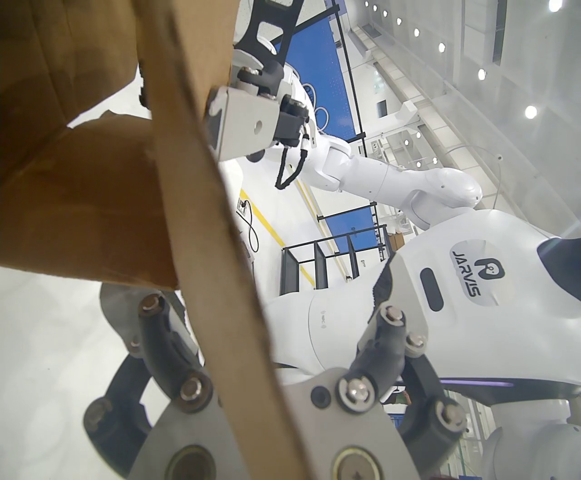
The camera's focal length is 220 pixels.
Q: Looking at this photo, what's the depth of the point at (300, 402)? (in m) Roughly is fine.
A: roughly 0.05 metres
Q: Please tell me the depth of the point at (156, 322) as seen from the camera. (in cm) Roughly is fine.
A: roughly 7 centimetres
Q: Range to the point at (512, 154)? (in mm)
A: roughly 3075 millimetres
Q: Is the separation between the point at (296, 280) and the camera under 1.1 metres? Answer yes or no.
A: no
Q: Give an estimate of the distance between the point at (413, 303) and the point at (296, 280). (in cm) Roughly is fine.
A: roughly 233 centimetres
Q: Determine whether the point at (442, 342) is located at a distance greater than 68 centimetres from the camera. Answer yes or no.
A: no
